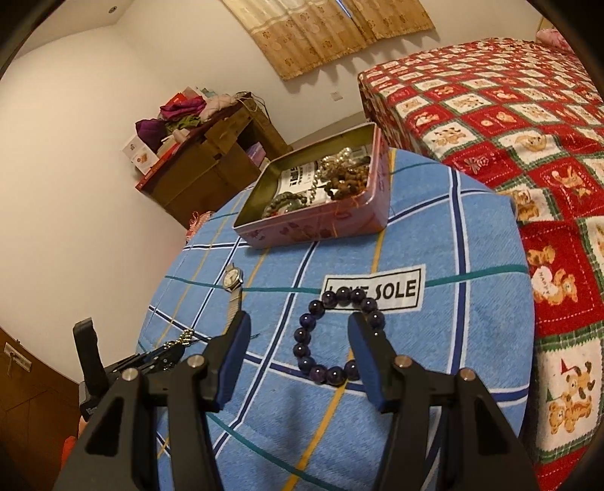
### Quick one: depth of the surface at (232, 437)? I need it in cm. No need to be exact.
15 cm

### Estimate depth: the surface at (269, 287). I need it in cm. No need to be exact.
26 cm

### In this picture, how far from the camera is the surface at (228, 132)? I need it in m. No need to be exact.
1.21 m

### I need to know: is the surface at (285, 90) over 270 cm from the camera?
nope

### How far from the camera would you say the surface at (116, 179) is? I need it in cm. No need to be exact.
107 cm

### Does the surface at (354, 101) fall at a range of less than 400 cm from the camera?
yep

